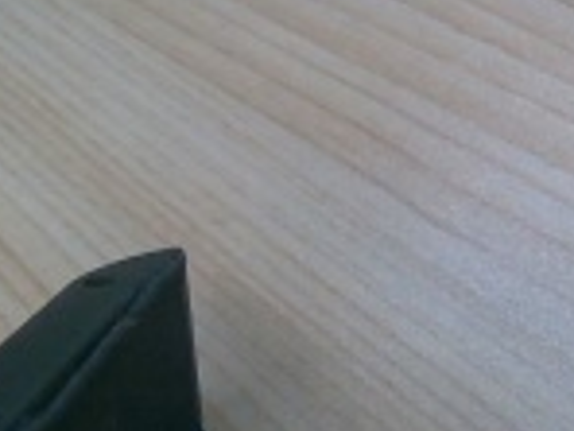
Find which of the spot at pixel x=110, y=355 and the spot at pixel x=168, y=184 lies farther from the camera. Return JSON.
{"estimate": "spot at pixel x=168, y=184"}
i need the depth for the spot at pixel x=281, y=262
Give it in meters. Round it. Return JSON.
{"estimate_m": 0.12}
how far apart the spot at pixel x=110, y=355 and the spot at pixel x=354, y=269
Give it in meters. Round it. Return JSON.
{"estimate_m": 0.05}
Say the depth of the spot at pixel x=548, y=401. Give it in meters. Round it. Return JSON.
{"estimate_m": 0.10}
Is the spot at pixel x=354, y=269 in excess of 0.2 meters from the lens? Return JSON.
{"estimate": false}
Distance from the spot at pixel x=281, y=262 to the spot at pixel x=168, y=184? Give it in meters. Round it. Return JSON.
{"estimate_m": 0.02}
